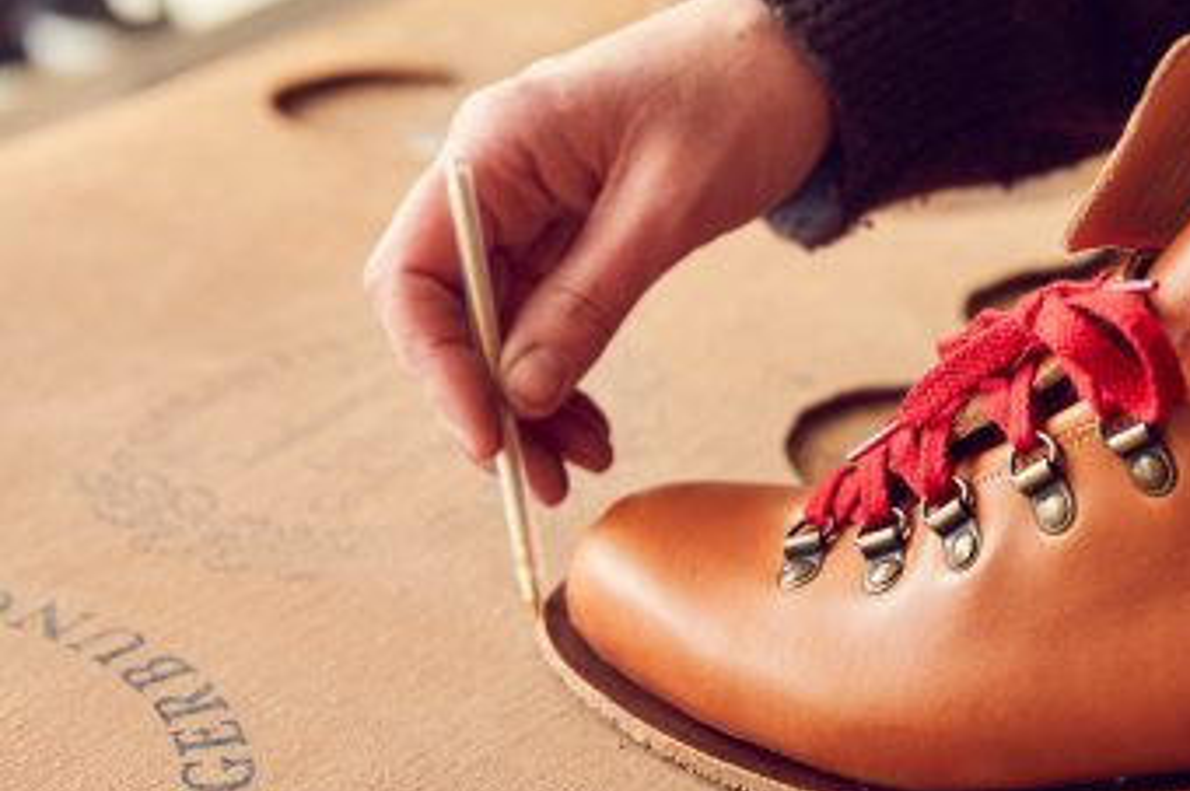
How far away does the red shoelace sit from the point where this was shot?
[1] 9.5 inches [2] 17.1 inches [3] 30.9 inches
3

Using depth, how far is the red shoelace at (x=1006, y=390) from the wooden tool at (x=495, y=355)?
[1] 9.0 inches [2] 5.6 inches
2

Estimate the distance from the camera to the wooden tool at (x=495, y=355).
[1] 51.8 inches [2] 126.4 inches [3] 80.9 inches [4] 33.2 inches
4

